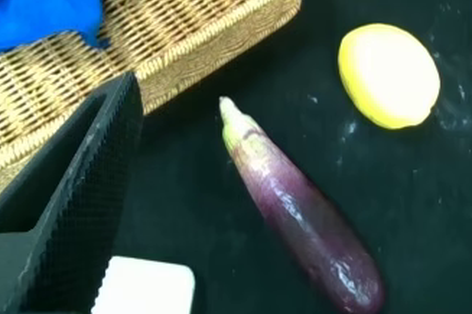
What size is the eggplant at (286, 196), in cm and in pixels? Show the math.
Real size ≈ 16.4 cm
Edges: (221, 115), (377, 311)
Apparent size = sqrt((377 - 221)^2 + (311 - 115)^2) = 251 px
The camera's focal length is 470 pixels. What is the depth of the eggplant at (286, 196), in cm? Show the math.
Depth = focal length * real size / apparent size = 470 * 16.4 / 251 = 30.7 cm
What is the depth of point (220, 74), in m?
0.358
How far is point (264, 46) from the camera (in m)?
0.372
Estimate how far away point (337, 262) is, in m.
0.286
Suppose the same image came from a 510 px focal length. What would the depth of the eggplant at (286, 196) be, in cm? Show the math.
Depth = focal length * real size / apparent size = 510 * 16.4 / 251 = 33.3 cm
